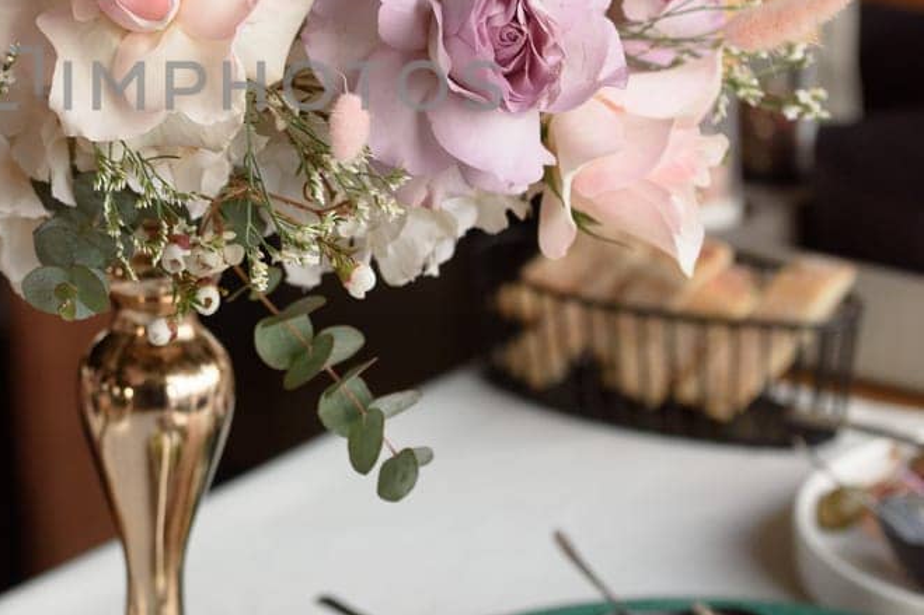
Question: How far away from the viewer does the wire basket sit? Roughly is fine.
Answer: 2.3 m

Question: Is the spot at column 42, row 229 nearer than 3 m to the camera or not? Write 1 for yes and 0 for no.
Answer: 1

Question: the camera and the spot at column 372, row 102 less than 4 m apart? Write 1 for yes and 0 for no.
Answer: 1

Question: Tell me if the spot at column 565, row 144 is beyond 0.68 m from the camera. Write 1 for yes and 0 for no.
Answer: 1

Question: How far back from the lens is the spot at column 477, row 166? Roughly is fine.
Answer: 1.6 m

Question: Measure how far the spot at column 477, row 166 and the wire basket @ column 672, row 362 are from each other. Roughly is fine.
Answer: 0.7 m

